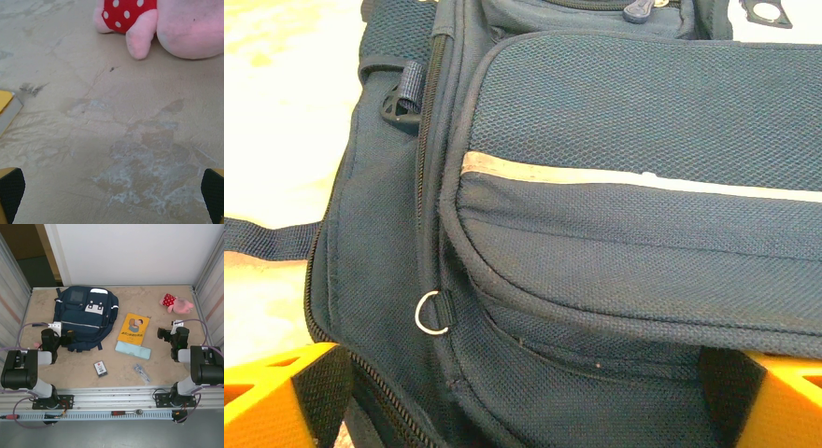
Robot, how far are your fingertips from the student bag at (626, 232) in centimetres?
about 4.5 centimetres
